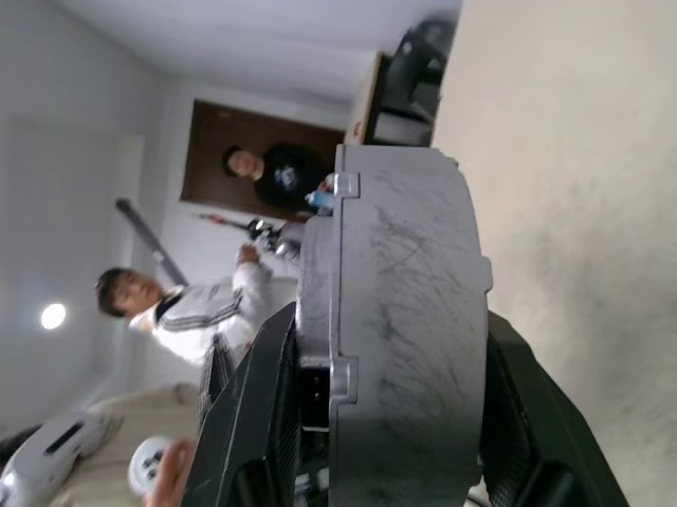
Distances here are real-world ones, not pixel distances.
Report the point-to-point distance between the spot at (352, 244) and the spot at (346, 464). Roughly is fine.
roughly 4 centimetres

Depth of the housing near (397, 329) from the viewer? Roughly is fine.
roughly 7 centimetres

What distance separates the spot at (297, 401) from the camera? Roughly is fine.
roughly 8 centimetres

